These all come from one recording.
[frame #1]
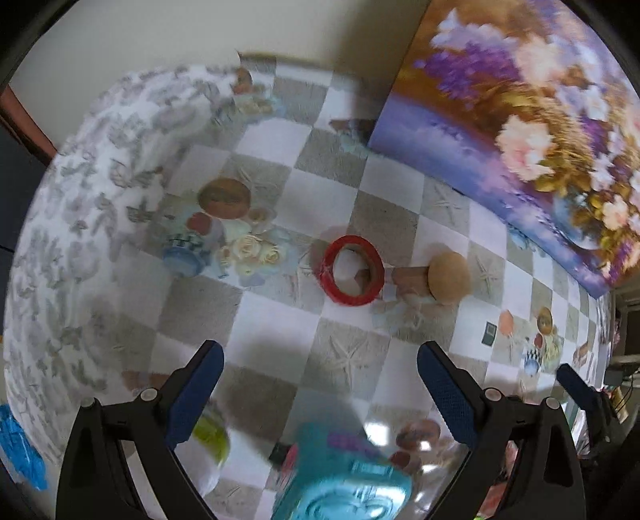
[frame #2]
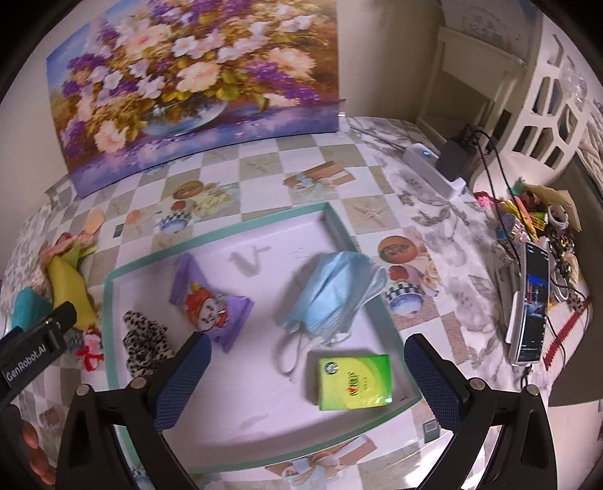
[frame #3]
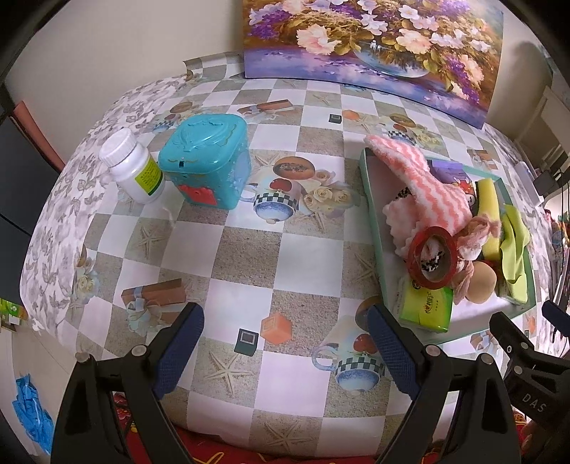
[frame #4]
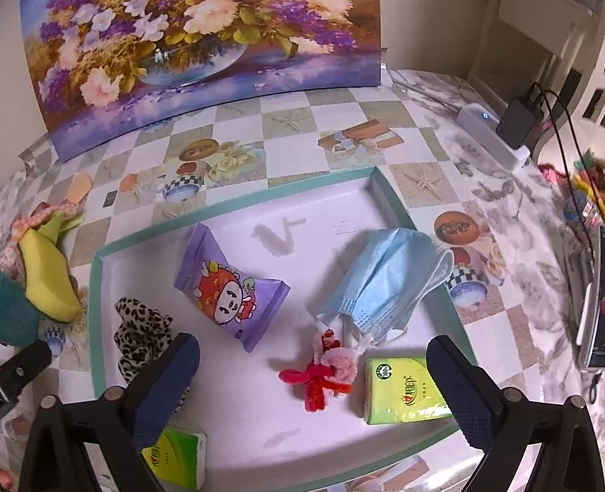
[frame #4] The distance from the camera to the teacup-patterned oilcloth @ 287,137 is 308 millimetres.
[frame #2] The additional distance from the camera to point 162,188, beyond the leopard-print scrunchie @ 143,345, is 140 millimetres.
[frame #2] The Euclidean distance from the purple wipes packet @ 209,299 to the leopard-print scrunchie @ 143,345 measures 89 millimetres.
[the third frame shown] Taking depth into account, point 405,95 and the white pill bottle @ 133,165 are 516 millimetres apart.
